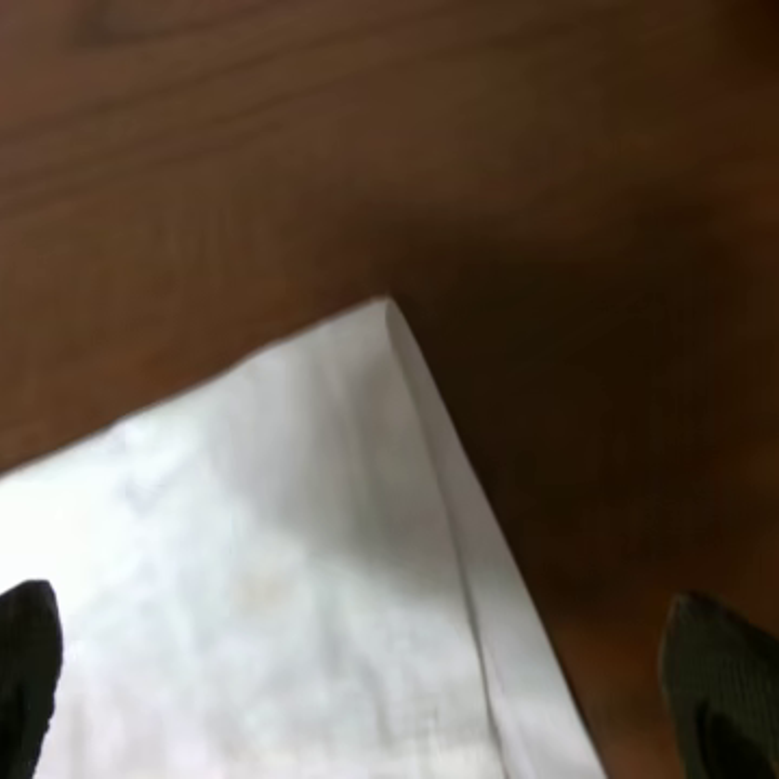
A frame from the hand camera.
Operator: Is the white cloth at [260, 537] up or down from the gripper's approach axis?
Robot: Down
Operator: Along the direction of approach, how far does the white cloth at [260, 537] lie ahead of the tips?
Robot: 7.7 cm
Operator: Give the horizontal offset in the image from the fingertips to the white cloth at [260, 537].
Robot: Left 2.6 cm
